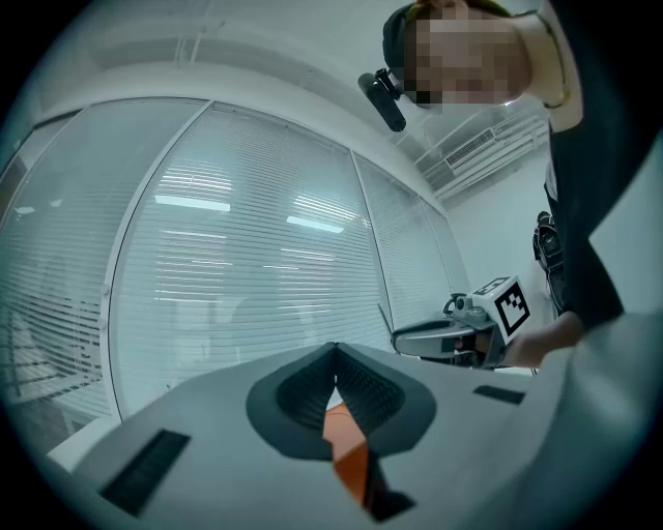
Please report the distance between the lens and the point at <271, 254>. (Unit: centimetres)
54.0 cm

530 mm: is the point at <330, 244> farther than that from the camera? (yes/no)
yes

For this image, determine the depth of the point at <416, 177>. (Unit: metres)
1.978 m

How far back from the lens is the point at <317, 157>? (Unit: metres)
0.872 m

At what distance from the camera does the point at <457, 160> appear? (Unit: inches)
63.4 in

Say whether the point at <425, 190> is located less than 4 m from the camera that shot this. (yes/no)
yes

